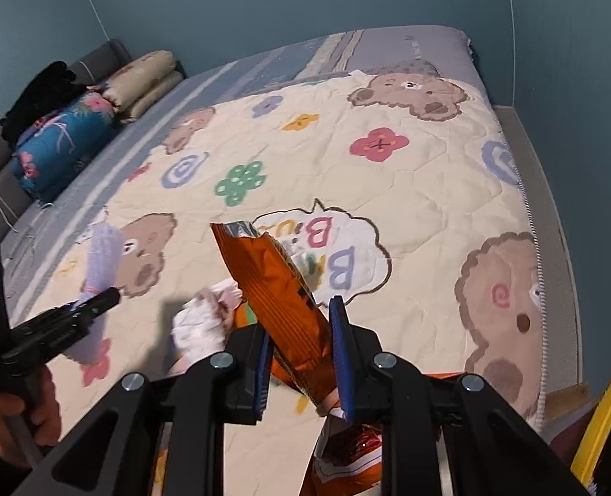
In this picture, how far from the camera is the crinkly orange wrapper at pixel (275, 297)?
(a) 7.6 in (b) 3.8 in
b
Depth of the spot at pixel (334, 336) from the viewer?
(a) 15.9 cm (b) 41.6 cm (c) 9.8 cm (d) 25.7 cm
c
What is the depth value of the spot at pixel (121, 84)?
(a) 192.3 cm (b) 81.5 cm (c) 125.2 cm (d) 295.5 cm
c
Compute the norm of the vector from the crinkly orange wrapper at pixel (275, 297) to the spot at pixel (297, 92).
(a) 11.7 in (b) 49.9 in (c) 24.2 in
c
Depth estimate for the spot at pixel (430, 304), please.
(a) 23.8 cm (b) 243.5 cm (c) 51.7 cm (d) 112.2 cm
a
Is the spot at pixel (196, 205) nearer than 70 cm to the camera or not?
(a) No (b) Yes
b
